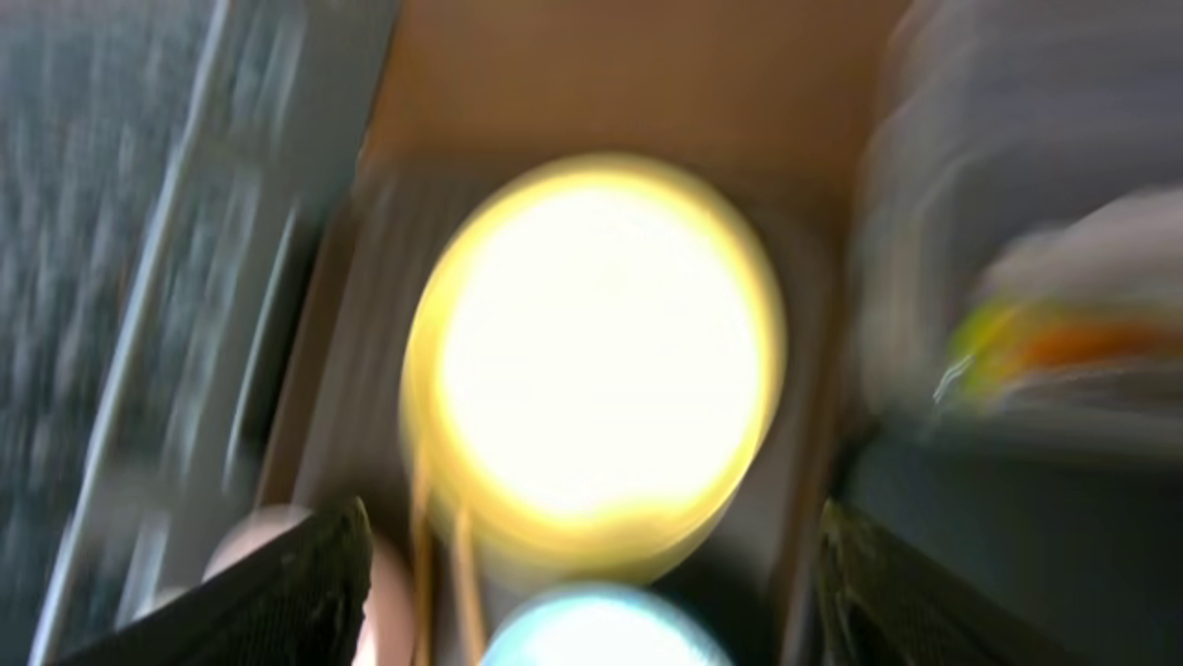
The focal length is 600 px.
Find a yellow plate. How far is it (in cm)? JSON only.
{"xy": [594, 369], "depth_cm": 29.7}
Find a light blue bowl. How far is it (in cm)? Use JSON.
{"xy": [605, 626], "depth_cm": 23.3}
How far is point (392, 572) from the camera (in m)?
0.319
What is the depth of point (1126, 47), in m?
0.238
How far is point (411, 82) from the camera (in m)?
0.379
